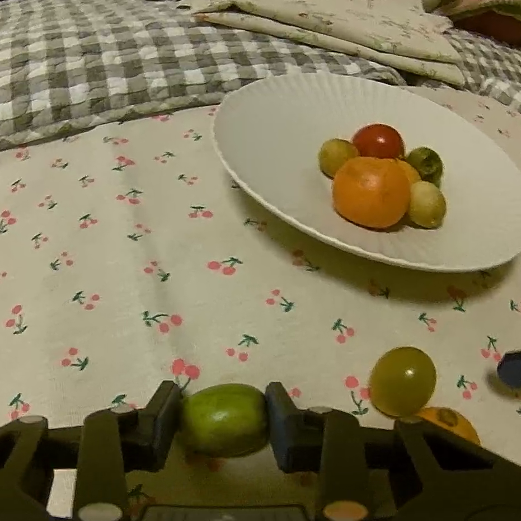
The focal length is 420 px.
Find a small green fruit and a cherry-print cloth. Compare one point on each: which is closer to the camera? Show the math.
Small green fruit: pixel (224, 419), depth ≈ 13.9 cm
Cherry-print cloth: pixel (4, 264), depth ≈ 20.9 cm
Compare the depths: 13.9 < 20.9
Closer to the camera: small green fruit
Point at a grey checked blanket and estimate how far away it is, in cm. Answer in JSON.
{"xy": [4, 69], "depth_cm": 26.9}
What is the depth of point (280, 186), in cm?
22.4
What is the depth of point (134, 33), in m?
0.315
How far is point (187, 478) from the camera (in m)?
0.145
